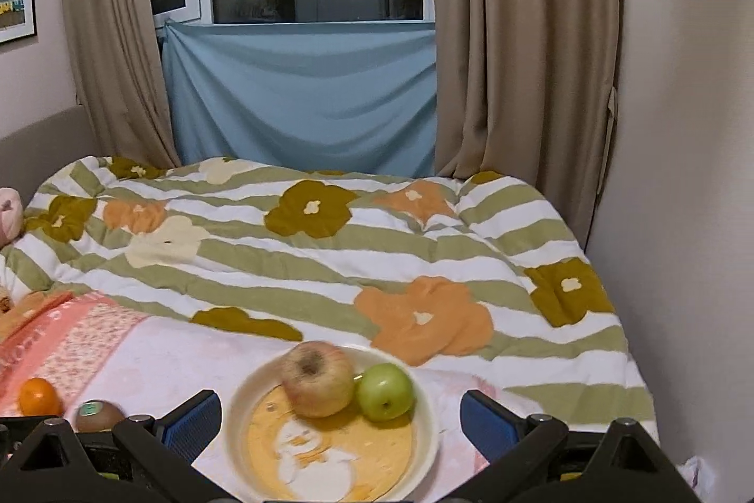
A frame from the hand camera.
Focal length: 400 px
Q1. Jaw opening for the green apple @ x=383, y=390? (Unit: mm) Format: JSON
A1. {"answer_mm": 53}

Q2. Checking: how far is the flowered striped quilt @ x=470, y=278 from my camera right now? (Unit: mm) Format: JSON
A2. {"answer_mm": 822}

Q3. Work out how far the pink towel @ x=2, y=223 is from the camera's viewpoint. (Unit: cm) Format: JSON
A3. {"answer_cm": 85.2}

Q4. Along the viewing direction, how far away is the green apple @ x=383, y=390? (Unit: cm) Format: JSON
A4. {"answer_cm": 35.1}

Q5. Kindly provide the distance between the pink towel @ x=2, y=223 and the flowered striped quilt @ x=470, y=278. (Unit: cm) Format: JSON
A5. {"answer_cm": 131.3}

